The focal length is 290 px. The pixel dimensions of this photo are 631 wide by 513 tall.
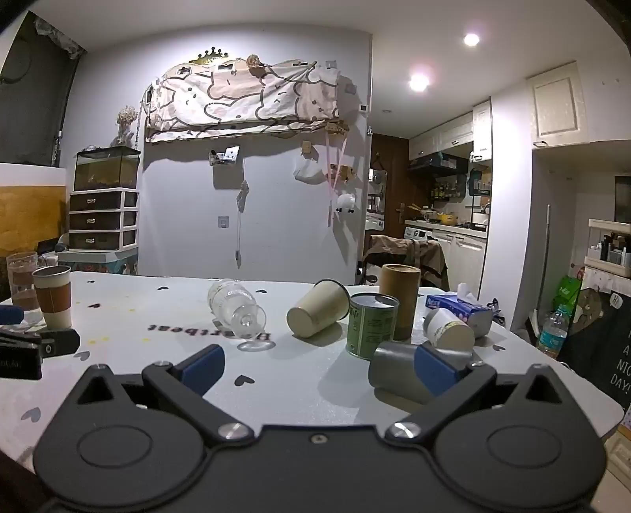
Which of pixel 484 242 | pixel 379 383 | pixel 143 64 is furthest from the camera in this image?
pixel 484 242

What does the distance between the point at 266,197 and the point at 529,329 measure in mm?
1740

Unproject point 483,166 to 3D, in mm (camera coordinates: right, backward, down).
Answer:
(1384, -2126, -920)

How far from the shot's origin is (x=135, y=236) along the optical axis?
1248 mm

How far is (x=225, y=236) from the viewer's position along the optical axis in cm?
133.5

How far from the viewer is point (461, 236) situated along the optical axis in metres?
2.228

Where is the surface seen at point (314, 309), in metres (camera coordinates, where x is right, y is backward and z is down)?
(-0.012, -0.461, 0.056)

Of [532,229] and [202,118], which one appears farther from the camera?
[532,229]

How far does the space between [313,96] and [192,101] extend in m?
0.587

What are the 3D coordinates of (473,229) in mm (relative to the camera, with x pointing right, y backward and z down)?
(1205, -2099, -357)

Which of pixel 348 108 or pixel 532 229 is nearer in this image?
pixel 348 108

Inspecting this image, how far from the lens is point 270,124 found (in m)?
1.205

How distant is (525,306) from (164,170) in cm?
219.5

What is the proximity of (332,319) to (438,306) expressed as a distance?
0.676 feet

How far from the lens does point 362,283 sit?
4.779 ft

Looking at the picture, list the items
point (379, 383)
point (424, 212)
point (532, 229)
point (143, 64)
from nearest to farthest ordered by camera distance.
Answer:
point (379, 383)
point (143, 64)
point (532, 229)
point (424, 212)

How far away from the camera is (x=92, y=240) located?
1.032m

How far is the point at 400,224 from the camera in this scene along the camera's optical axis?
3.481 metres

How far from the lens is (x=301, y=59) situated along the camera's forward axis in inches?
46.22

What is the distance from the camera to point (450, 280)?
2322 mm

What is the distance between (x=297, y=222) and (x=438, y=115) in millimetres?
1977

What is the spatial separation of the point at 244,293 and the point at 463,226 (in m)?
2.685
